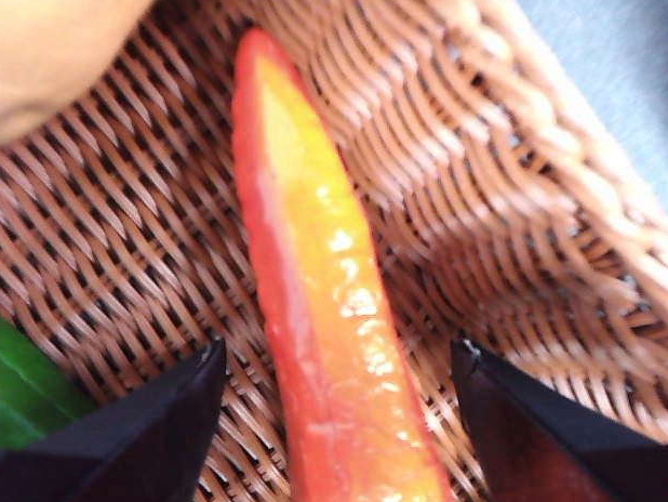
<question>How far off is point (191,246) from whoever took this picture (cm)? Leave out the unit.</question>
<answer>14.2</answer>
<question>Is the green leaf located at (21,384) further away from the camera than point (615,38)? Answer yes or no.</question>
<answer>no</answer>
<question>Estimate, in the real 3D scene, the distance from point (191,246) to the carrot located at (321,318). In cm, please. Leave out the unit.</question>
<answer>5.2</answer>
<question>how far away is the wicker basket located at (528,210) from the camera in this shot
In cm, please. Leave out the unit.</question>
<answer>10.5</answer>
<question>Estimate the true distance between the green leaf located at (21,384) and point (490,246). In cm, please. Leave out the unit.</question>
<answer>11.5</answer>
